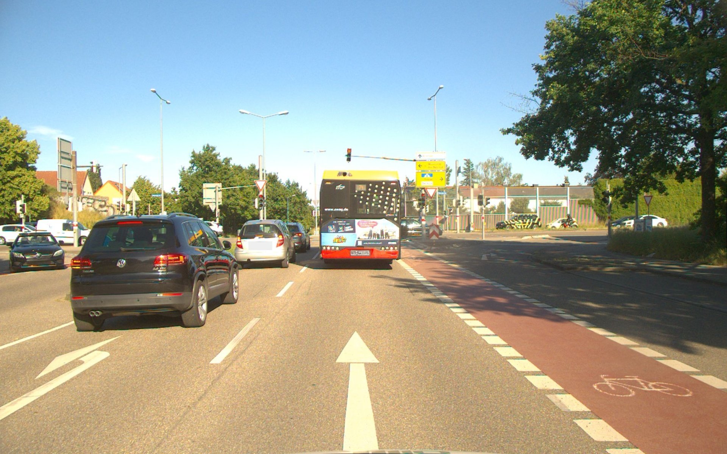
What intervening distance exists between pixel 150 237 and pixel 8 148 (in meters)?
66.7

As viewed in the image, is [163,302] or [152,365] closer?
[152,365]

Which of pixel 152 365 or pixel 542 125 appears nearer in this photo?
pixel 152 365

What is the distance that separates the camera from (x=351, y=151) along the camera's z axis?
40451 mm

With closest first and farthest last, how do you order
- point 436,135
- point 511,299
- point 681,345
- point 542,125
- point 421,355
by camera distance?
point 421,355
point 681,345
point 511,299
point 542,125
point 436,135

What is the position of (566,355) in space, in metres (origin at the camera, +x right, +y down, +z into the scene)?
(2.32, 1.49, 7.21)

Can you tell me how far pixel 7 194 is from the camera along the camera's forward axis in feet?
211

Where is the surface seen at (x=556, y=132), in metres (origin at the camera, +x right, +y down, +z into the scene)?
(6.82, -3.16, 22.33)

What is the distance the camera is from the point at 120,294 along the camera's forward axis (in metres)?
8.34

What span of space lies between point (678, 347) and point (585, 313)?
2803 mm

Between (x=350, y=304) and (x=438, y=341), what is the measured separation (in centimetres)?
379

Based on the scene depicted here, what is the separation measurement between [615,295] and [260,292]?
7.75m

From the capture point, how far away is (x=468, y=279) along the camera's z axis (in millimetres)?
16426

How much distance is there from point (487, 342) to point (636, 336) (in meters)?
2.31

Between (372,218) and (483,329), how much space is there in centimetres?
1032

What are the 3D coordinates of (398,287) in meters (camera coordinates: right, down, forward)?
(0.70, 1.45, 14.55)

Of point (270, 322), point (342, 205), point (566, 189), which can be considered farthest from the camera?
point (566, 189)

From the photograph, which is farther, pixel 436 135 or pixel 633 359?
pixel 436 135

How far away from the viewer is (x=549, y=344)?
790cm

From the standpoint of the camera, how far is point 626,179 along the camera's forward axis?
25.8 metres

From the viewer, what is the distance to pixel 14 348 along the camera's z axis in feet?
26.2

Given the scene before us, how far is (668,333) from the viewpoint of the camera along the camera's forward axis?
344 inches

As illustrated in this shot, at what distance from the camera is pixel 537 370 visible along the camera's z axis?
6.47 metres
